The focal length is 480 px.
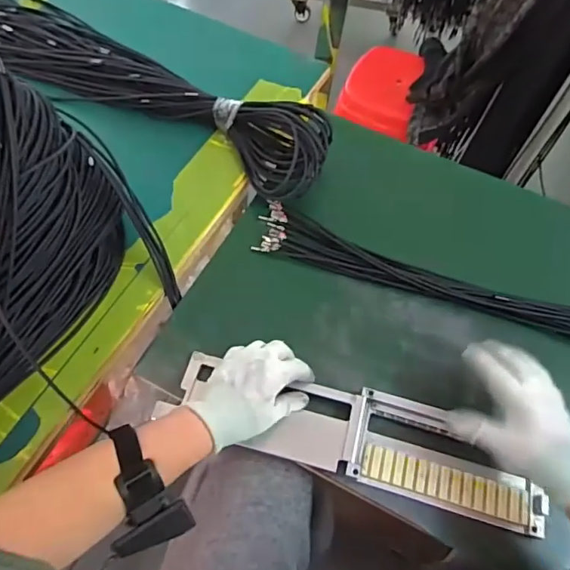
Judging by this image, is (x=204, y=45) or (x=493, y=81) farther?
(x=493, y=81)

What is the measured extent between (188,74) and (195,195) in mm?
375

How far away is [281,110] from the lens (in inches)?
25.83

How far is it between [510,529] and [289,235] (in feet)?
1.355

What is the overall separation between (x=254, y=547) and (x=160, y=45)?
2.739 ft

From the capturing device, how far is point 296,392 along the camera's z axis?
508 millimetres

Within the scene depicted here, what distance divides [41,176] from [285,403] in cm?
32.8

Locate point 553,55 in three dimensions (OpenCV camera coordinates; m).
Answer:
(0.463, -0.395, 0.889)

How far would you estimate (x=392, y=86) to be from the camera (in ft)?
4.323

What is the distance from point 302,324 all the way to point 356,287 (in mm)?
86

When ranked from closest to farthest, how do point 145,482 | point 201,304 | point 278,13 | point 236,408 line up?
point 145,482 < point 236,408 < point 201,304 < point 278,13

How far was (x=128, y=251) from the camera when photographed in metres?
0.592

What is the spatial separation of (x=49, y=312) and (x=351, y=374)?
34.1 centimetres

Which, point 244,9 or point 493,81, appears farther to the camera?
point 244,9

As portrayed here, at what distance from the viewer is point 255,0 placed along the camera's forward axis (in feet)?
6.976

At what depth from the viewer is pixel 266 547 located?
485 millimetres

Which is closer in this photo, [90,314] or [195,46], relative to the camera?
[90,314]

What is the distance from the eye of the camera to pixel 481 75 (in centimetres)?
106.0

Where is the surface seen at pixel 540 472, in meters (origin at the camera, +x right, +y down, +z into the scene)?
(0.227, 0.167, 0.433)

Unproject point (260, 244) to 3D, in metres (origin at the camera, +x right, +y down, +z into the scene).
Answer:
(-0.032, -0.051, 0.635)

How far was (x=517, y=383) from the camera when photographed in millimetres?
468

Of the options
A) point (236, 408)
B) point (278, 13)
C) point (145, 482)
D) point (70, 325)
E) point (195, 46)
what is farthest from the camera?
point (278, 13)

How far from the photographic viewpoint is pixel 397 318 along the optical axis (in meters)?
0.600
